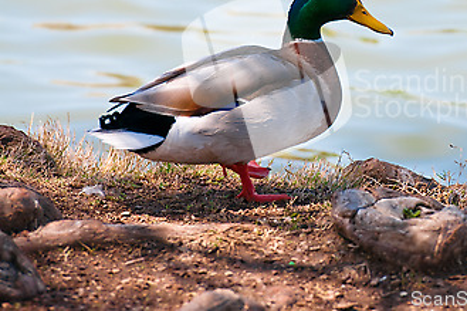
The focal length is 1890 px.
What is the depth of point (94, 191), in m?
8.609
